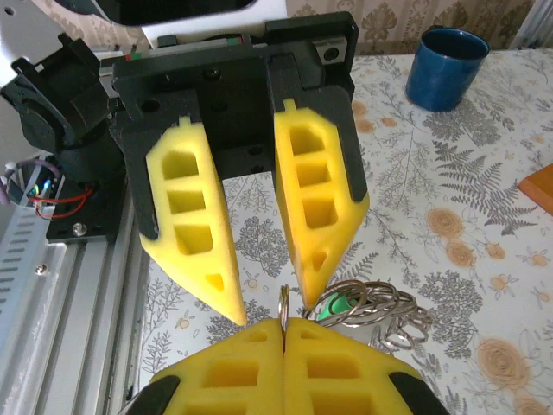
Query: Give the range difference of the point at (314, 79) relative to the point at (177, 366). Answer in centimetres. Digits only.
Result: 5.0
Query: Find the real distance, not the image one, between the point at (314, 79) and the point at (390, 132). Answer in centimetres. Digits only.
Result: 38.3
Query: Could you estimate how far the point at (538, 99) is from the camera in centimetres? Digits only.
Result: 52.2
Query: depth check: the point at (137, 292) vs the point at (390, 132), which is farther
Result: point at (390, 132)
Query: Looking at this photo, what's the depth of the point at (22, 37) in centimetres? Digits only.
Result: 26.8
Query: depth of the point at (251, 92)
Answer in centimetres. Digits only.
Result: 12.6
